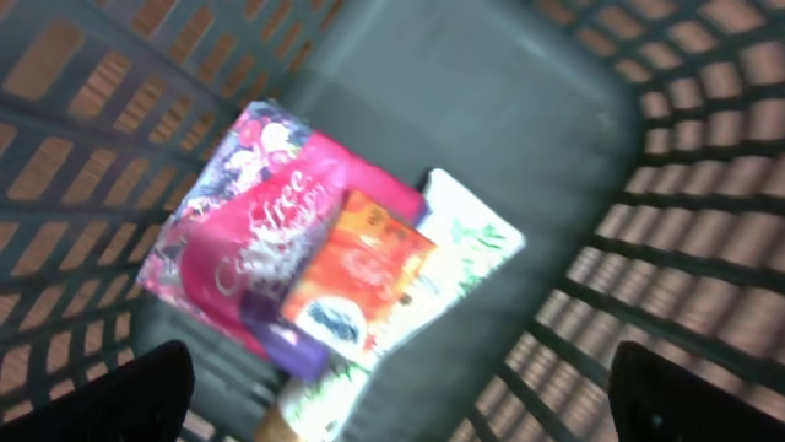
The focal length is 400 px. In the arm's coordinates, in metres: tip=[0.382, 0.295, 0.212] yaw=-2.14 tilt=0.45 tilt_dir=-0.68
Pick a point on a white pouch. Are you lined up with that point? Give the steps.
White pouch: pixel (472, 233)
Where the gripper would land: (380, 286)
Offset right in the image ≈ 0.062 m
Offset up in the image ≈ 0.025 m
Image right, in the arm's axes = (cos(yaw), sin(yaw)) = (cos(-2.14), sin(-2.14)) = (-0.539, -0.842)
Image up, in the arm's axes = (-sin(yaw), cos(yaw)) = (0.842, -0.539)
Move = offset right · image right + offset up · image up = 0.062 · (-0.539, -0.842) + 0.025 · (0.842, -0.539) = (-0.012, -0.066) m
Goal = tip + move = (0.382, 0.295) + (-0.012, -0.066) = (0.370, 0.229) m
Distance to move = √((-0.012)² + (-0.066)²) = 0.067 m
Lined up (within 0.02 m)? 0.067 ≥ 0.02, so no
